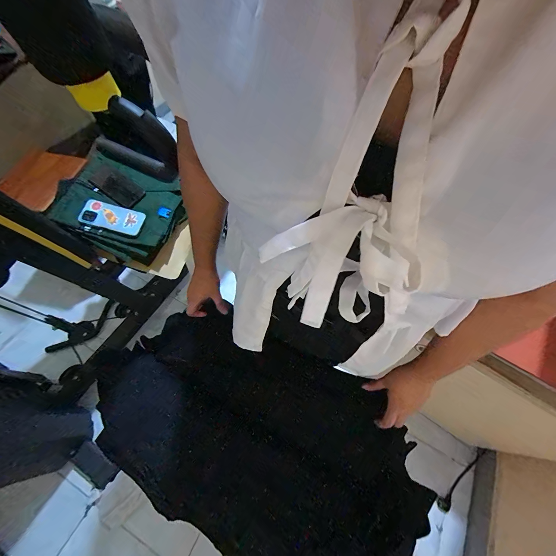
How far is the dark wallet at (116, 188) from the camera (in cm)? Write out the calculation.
Edge pixels: (94, 171), (138, 202)
Physical size parallel to the image plane ≈ 17.2 cm
Size in the image = √((138 − 94)² + (202 − 171)²) = 54 px
Focal length ≈ 250 px
Depth = focal length × physical size ÷ size in the image = 250 × 17.2 ÷ 54 = 79.6 cm
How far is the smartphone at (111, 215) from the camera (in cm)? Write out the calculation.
Edge pixels: (81, 210), (142, 226)
Physical size parallel to the image plane ≈ 18.5 cm
Size in the image = √((142 − 81)² + (226 − 210)²) = 63 px
Depth = focal length × physical size ÷ size in the image = 250 × 18.5 ÷ 63 = 73.4 cm
